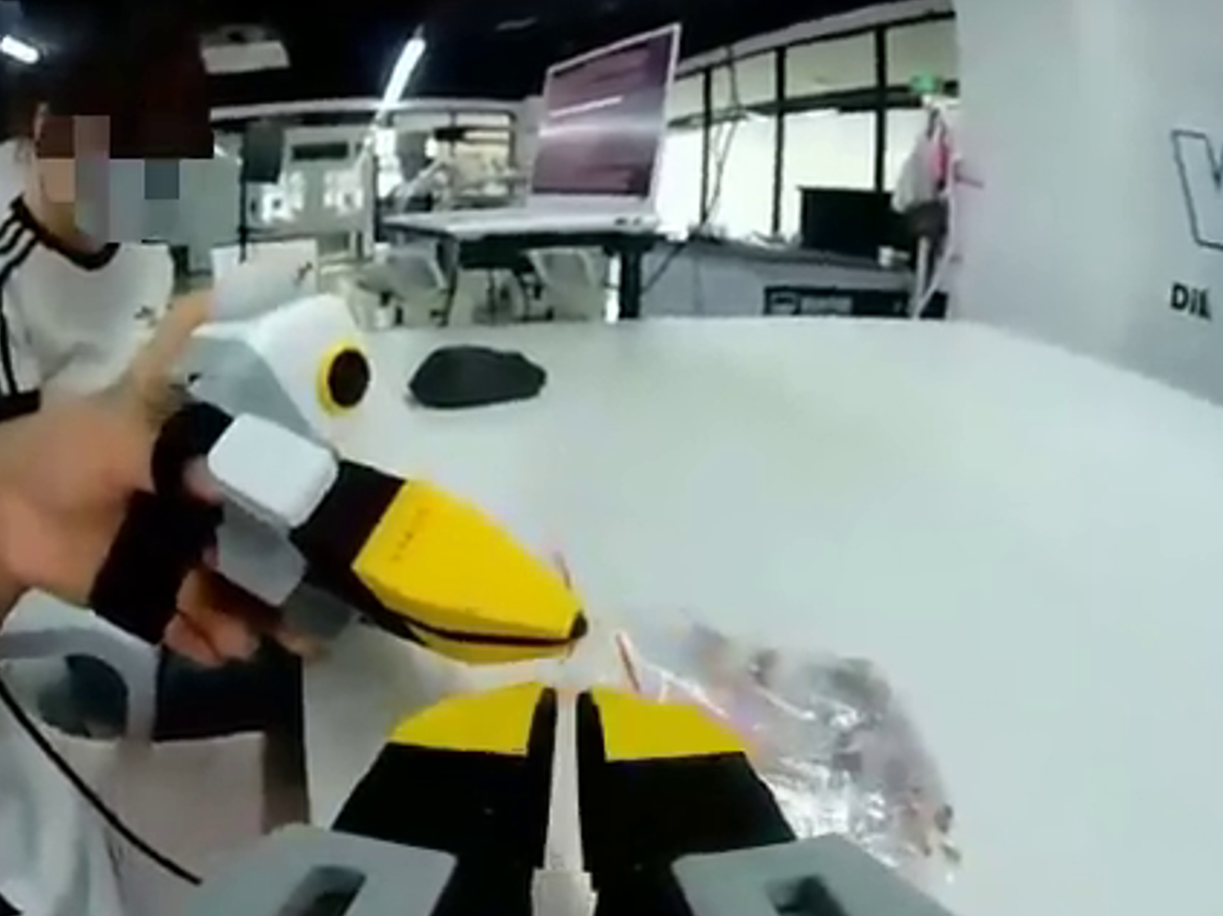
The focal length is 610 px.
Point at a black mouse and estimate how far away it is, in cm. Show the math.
Position in the image: (458, 379)
Edge pixels: (412, 377), (545, 377)
Apparent span = 545 - 412 = 133 px
True span: about 9.8 cm
Depth = focal length * true span / apparent span = 610 * 9.8 / 133 = 44.9 cm
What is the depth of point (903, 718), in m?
0.152
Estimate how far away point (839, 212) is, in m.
3.083
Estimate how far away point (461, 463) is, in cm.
34.4
